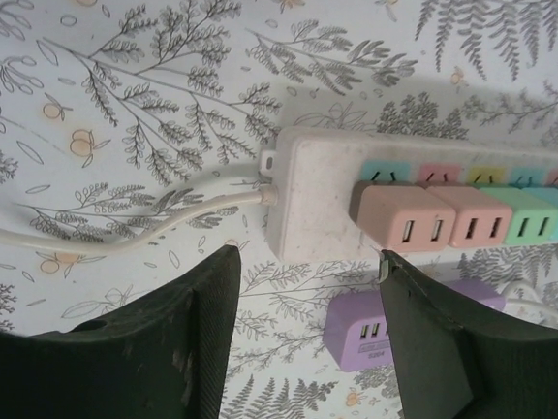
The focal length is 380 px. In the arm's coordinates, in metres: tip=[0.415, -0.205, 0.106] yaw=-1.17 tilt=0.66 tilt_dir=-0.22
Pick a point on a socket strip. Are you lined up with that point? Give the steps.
Socket strip: pixel (302, 182)
Where the gripper would land if it went straight down: (251, 196)
Error right in the image: about 0.025 m
Error up in the image: about 0.010 m
Image right, in the arm's axes = (cos(yaw), sin(yaw)) = (cos(-1.17), sin(-1.17)) = (0.390, -0.921)
Image up, in the arm's axes = (-sin(yaw), cos(yaw)) = (0.921, 0.390)
Move = error right * image right + error up * image up = 0.025 * (0.390, -0.921) + 0.010 * (0.921, 0.390) = (0.019, -0.019) m
New position = tip + move = (0.415, -0.205) + (0.019, -0.019) = (0.434, -0.224) m
Length of the move = sqrt(0.019^2 + (-0.019)^2) = 0.027 m
Lined up (within 0.02 m)? 0.027 >= 0.02, so no
